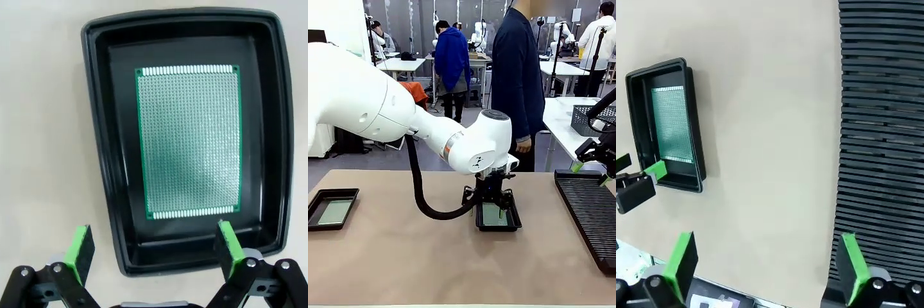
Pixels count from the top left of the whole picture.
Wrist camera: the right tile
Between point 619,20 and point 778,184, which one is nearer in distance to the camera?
point 778,184

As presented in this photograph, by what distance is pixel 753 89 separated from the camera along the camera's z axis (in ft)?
1.04

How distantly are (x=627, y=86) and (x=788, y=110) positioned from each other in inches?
10.63

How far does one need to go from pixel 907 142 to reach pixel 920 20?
118mm

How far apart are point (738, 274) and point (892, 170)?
0.32 meters

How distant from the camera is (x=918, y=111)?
8.68 inches

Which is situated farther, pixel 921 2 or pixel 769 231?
pixel 769 231

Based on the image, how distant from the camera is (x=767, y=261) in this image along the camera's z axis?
0.39m

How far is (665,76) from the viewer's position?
374 millimetres

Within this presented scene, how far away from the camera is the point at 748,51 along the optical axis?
0.30 meters

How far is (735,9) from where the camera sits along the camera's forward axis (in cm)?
29.4

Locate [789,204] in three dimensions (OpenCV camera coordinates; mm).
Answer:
(26, 66, 341)

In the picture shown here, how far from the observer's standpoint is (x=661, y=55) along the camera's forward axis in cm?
36.7

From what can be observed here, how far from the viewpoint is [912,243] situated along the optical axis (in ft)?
0.84

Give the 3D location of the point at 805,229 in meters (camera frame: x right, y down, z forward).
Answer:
(0.049, 0.101, 0.342)

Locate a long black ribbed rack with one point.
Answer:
[917,130]

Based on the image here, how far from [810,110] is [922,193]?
15.2 cm

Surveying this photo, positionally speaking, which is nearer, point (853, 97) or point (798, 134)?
point (853, 97)
